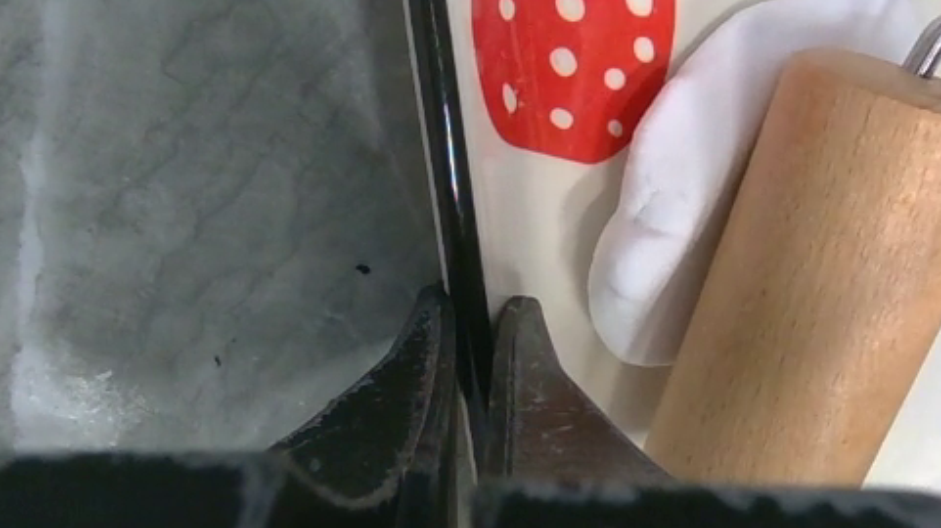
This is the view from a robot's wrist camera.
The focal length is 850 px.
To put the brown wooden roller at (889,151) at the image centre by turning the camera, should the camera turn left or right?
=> right
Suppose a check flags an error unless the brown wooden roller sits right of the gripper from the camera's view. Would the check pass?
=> yes
